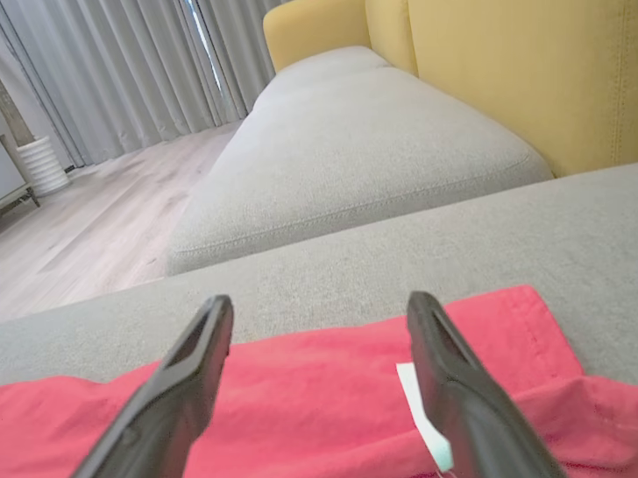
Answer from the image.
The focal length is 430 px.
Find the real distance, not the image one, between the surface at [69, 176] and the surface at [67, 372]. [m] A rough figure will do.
3.80m.
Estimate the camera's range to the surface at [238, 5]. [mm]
3313mm.
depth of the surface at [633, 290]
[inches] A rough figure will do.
9in.
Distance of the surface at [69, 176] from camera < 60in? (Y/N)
N.
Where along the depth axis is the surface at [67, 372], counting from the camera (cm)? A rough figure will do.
30cm.
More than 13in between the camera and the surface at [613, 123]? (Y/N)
Y.
